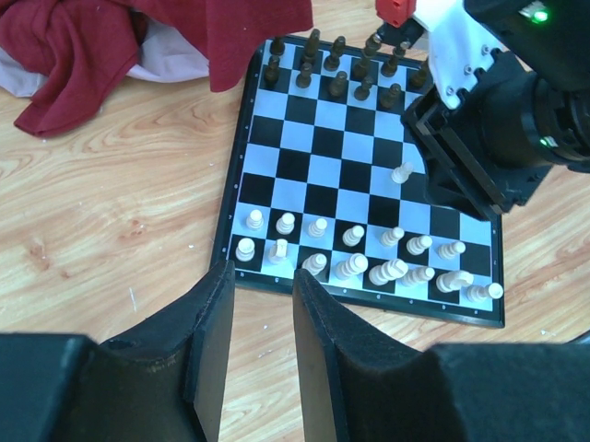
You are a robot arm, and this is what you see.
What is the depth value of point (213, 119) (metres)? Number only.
0.414

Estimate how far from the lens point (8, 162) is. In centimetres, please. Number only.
36.3

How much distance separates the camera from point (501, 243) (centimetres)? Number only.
41.2

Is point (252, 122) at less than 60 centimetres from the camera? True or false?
True

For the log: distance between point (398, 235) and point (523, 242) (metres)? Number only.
0.158

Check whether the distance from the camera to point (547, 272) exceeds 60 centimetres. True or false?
False

